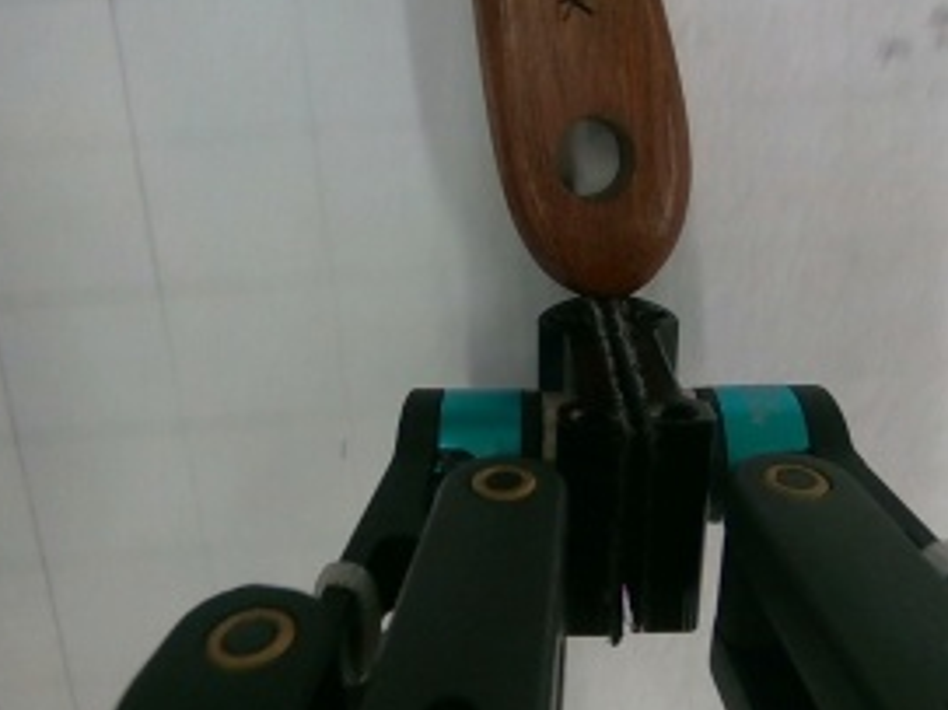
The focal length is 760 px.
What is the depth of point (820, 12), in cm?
10.1
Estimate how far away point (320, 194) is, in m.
0.103
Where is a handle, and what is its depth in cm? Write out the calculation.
Position in the image: (585, 103)
Endpoints: (491, 111), (679, 88)
Apparent size = √((679 − 491)² + (111 − 88)²) = 189 px
Actual size ≈ 2.1 cm
Depth = focal length × actual size ÷ apparent size = 760 × 2.1 ÷ 189 = 8.4 cm
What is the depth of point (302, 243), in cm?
10.4
